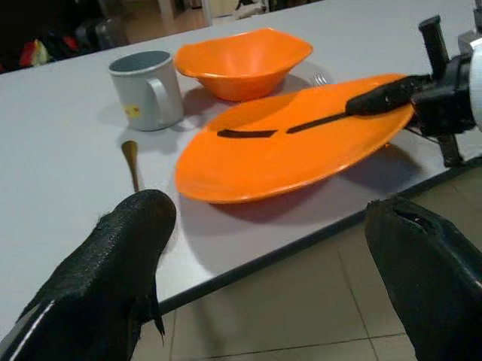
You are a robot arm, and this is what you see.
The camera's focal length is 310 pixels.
Let me know whether the mug at [144, 79] exceeds 6 inches in width.
Answer:
No.
Please report the distance between the lens and the mug at [144, 79]. Answer in inches.
Answer:
13.7
